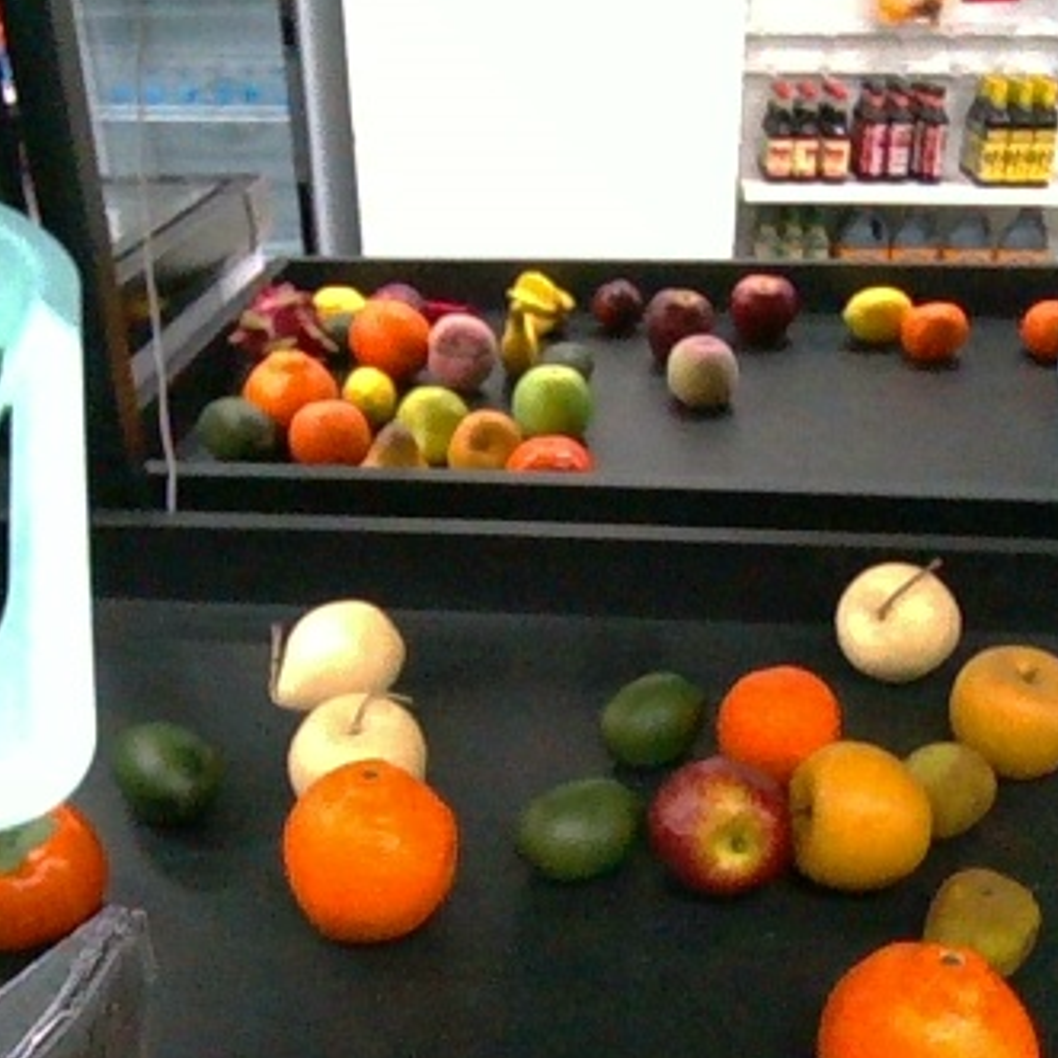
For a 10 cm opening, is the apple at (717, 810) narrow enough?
Yep.
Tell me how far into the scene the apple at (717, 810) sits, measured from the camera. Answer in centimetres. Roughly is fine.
72 cm.
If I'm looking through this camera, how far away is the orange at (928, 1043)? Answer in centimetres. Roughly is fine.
56 cm.
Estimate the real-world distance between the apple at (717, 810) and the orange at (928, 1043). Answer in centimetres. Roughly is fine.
20 cm.
